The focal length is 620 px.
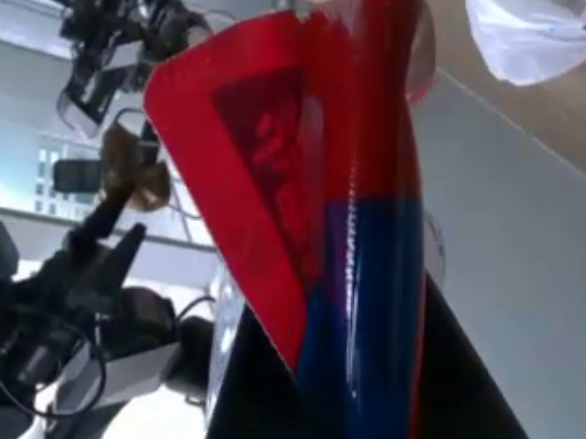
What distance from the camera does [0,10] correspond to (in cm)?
364.0

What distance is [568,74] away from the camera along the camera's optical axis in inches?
21.75

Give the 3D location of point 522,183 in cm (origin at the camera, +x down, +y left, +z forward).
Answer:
(-8.8, -57.0, 154.8)

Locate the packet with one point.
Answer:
(325, 236)

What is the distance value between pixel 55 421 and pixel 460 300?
1255 millimetres

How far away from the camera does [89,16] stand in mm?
1645

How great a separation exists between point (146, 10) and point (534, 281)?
52.07 inches

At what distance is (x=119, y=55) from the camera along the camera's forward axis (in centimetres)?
170.3

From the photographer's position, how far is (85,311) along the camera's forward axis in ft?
1.810

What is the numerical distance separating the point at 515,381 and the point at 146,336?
1.100m

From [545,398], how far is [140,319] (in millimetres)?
1077

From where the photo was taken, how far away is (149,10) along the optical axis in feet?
6.089

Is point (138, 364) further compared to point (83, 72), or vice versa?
point (83, 72)

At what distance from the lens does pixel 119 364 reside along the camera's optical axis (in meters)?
0.571

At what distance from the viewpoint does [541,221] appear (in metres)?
1.470

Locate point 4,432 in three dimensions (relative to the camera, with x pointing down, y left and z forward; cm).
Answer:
(20.9, 28.3, 58.4)

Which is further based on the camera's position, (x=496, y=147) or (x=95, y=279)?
(x=496, y=147)
